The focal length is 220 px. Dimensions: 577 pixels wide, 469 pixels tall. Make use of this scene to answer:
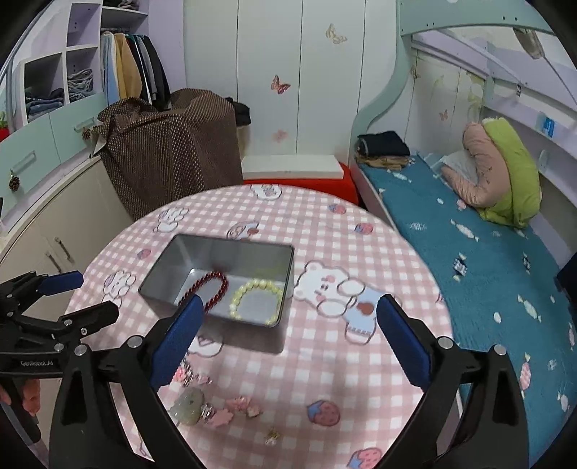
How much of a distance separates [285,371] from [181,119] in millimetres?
791

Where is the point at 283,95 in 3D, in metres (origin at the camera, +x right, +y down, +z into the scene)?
(-0.032, -0.883, 1.212)

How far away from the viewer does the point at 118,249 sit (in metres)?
0.314

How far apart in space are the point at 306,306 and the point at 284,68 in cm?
139.7

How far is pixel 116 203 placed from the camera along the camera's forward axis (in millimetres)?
811

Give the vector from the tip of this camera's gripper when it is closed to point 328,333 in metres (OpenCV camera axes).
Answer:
(0.042, 0.068, 0.090)

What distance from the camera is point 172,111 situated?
68.3 cm

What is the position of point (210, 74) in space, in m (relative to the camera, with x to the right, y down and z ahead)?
(-0.501, -1.022, 1.089)

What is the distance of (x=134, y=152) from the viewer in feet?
2.276

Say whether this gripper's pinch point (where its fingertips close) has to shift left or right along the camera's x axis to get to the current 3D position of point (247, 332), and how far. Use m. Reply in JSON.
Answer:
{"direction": "left", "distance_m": 0.035}

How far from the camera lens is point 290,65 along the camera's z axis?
108.0cm

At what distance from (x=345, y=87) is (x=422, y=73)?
1.961 feet

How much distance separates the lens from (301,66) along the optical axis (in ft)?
3.566

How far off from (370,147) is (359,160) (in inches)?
4.67

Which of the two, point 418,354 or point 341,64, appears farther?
point 341,64

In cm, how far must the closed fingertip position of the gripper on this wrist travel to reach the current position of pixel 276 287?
13.4

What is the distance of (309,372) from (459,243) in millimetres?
878

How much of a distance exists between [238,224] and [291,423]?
0.298 metres

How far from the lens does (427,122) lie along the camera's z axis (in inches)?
48.82

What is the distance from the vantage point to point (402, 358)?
0.075 meters

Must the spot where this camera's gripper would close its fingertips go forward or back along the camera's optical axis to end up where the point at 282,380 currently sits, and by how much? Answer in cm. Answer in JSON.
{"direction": "forward", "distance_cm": 5.0}

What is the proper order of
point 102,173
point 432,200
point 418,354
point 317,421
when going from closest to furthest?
point 418,354 < point 317,421 < point 102,173 < point 432,200

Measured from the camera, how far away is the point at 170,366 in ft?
0.220

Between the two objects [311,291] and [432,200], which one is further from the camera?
[432,200]

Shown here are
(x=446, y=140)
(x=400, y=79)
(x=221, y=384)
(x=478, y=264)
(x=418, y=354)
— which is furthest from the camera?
(x=446, y=140)

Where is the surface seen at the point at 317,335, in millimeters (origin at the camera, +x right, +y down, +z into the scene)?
(31, 106, 218)

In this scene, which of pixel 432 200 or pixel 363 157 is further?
pixel 363 157
